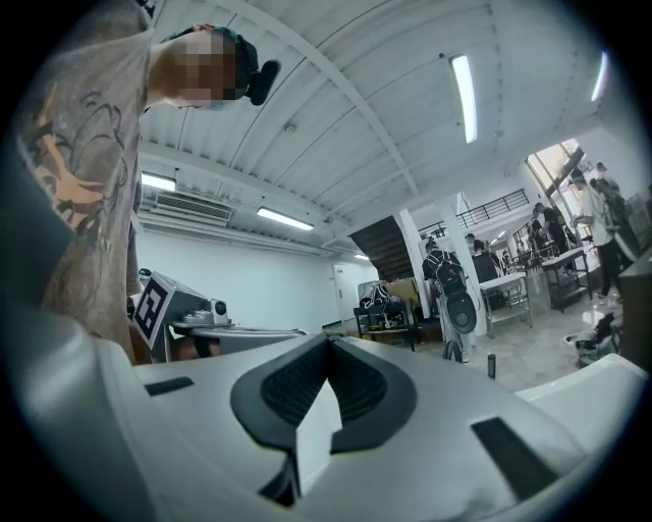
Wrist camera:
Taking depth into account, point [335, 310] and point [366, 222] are 2.99 m apart.
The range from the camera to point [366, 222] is 3.41 m.
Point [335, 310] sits 4.88 m from the camera.
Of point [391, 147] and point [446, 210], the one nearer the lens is point [391, 147].
